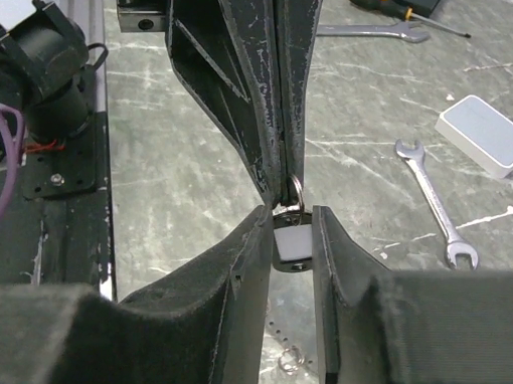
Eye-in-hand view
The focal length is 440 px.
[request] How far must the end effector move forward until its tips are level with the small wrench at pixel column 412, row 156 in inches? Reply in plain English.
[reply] 10.1 in from the fingertips.
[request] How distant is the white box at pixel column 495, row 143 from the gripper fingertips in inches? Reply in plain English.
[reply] About 16.9 in straight-line.
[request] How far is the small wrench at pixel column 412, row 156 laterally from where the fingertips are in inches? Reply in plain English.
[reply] Close to 5.0 in to the right.
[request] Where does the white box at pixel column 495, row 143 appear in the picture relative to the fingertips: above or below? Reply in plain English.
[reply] In the picture, the white box at pixel column 495, row 143 is above the fingertips.
